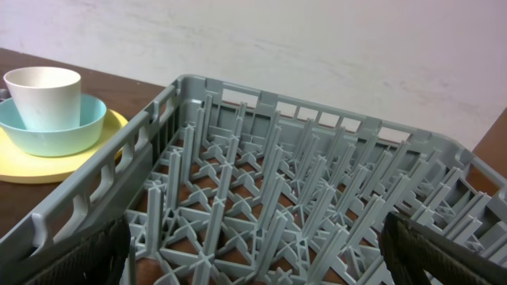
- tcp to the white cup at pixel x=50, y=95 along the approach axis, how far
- 8.8 in
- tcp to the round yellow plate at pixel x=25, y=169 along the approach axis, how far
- 7.2 in
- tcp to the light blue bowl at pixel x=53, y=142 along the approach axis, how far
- 7.9 in
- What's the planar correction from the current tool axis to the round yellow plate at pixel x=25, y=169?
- 10.5 in to the left, 3.2 in down
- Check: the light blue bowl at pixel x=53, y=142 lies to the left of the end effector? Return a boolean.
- true
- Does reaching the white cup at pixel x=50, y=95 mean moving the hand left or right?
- left
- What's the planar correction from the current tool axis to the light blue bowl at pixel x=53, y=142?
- 9.3 in to the left, 2.2 in down
